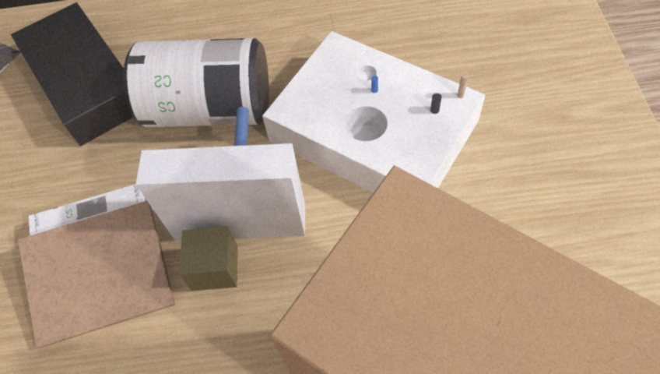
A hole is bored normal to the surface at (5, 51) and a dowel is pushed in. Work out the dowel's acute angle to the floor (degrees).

58 degrees

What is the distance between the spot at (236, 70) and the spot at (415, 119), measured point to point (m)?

0.15 metres

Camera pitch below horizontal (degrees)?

60 degrees

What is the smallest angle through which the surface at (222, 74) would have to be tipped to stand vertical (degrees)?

60 degrees

